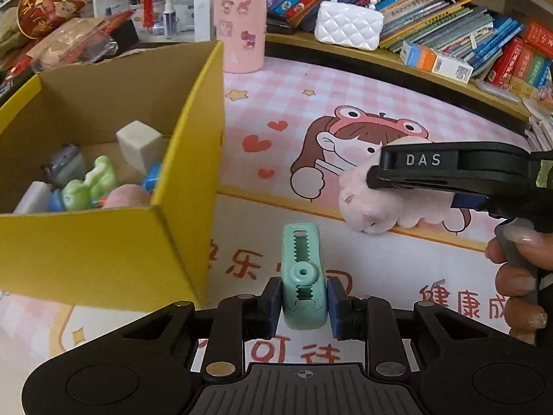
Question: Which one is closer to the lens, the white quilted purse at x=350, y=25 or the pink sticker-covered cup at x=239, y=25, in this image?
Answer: The pink sticker-covered cup is the nearer one.

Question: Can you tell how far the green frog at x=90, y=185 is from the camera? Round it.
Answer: 8 in or so.

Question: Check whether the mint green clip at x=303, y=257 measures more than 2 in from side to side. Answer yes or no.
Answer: No.

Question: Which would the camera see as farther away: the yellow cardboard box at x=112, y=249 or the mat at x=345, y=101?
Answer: The mat is deeper.

